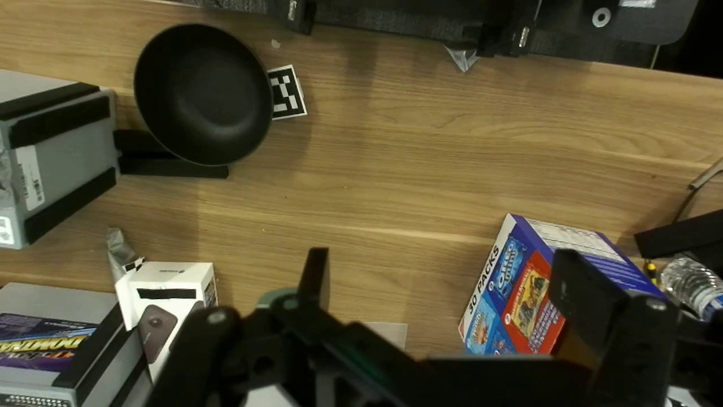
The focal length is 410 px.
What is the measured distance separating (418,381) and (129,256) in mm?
714

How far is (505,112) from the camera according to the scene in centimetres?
59.4

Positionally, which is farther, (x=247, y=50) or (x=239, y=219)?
(x=239, y=219)

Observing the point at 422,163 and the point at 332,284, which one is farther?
the point at 332,284

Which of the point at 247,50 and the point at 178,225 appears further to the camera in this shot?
the point at 178,225

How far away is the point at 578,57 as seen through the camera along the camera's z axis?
564mm

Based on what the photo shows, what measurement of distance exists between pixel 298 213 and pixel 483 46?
0.360m

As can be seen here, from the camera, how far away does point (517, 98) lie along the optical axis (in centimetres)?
58.6

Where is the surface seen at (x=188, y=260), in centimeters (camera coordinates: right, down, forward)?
(-29.5, 9.2, 69.7)

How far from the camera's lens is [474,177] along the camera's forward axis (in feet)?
2.086

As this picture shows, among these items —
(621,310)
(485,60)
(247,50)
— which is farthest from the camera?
(485,60)

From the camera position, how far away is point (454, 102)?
588mm

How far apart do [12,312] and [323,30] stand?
2.099 ft

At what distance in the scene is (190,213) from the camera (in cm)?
66.2

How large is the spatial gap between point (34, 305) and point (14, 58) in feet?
1.238

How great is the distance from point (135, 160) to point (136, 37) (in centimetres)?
17.2

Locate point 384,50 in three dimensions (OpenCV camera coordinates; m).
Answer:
(0.029, -0.210, 0.559)

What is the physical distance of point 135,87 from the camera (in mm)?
513

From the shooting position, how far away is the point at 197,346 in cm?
9.6

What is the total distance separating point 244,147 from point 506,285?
16.46 inches

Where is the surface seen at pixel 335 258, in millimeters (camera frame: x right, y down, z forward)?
(-46, 88, 695)

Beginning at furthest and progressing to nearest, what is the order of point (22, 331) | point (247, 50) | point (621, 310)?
point (22, 331), point (247, 50), point (621, 310)

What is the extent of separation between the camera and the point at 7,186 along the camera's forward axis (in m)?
0.416
